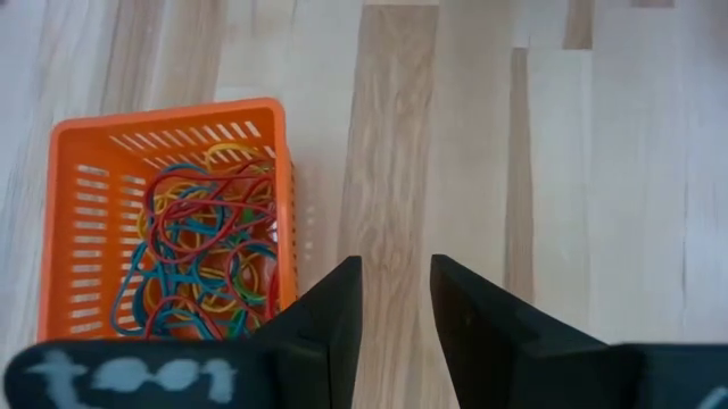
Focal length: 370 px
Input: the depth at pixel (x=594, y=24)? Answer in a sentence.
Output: From where the picture was taken, pixel (x=594, y=24) is about 8.2 inches away.
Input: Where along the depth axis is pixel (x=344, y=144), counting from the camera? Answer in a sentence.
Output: Looking through the camera, pixel (x=344, y=144) is about 8.5 inches away.
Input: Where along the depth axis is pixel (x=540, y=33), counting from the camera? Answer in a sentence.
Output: Pixel (x=540, y=33) lies at roughly 8.3 inches from the camera.
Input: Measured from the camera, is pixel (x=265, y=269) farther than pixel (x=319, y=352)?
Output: Yes
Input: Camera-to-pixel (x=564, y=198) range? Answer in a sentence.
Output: The distance from the camera to pixel (x=564, y=198) is 7.8 inches.
